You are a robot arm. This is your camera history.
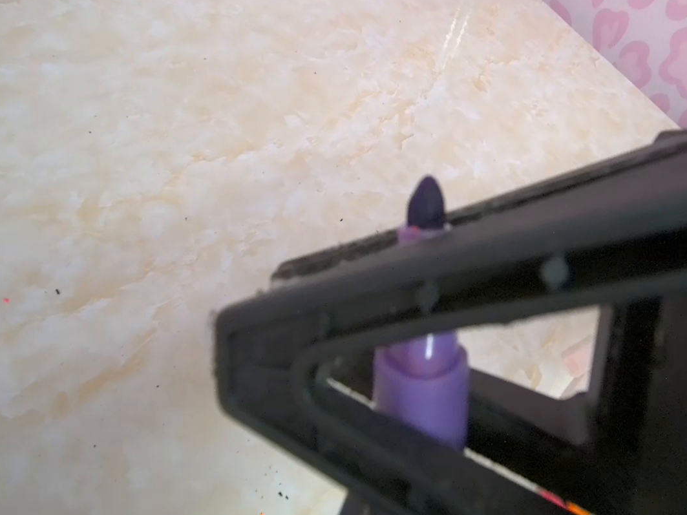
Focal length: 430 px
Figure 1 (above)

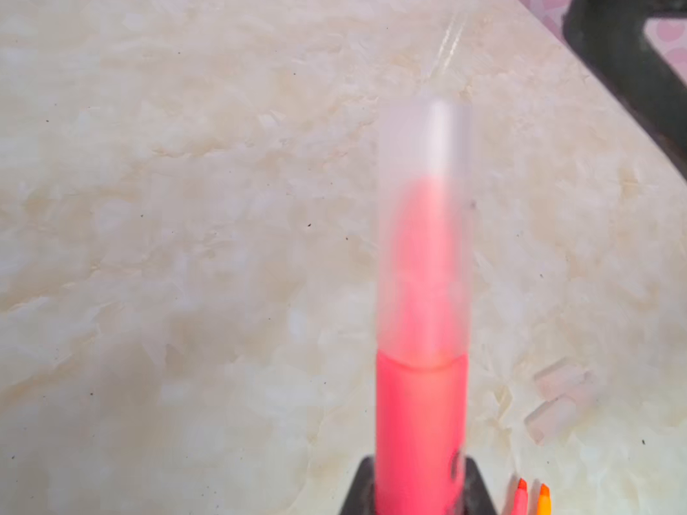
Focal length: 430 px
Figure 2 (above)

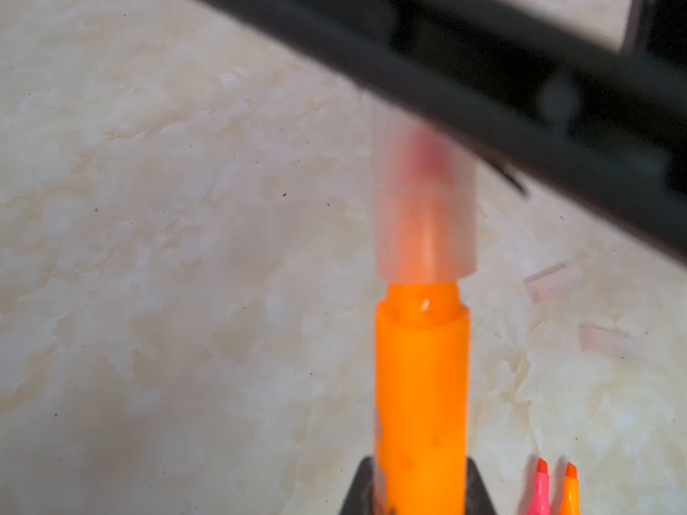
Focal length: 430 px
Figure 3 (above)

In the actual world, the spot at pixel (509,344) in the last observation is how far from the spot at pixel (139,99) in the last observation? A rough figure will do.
301 mm

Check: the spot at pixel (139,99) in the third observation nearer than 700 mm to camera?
Yes

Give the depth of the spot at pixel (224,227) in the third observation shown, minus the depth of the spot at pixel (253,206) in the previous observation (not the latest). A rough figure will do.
-49 mm

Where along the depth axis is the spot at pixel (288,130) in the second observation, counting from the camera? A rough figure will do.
386 mm

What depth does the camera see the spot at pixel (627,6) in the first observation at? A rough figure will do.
552 mm

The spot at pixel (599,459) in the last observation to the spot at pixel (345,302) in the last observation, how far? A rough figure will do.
172 mm

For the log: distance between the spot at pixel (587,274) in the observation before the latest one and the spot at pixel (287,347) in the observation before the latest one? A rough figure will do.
270 mm

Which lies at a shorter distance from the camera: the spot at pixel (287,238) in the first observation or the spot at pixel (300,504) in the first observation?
The spot at pixel (300,504) in the first observation

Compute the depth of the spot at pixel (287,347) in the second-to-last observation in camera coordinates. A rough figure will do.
292 mm

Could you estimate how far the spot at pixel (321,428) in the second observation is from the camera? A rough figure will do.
271 mm

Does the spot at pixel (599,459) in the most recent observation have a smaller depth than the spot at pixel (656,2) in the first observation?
Yes

